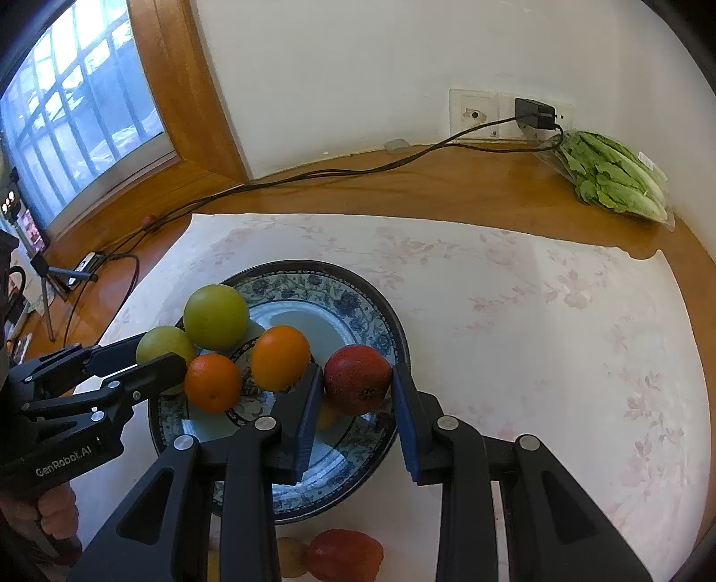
<question>What depth does the camera see point (138,425) at? Roughly is fine. Reply in plain English.</question>
<answer>146 mm.</answer>
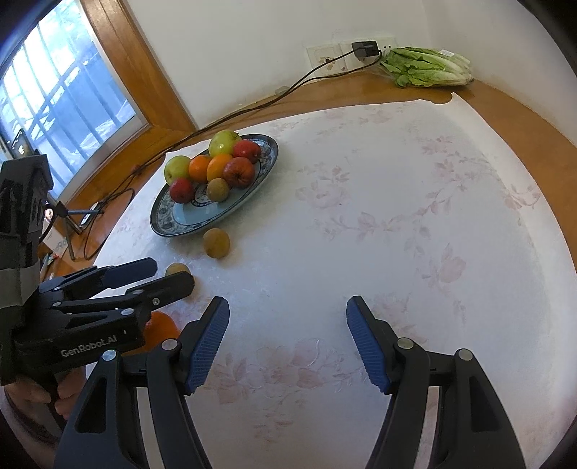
<question>What depth does the camera see point (136,194) at? Roughly is fine. Reply in plain English.</question>
<answer>388 mm.</answer>
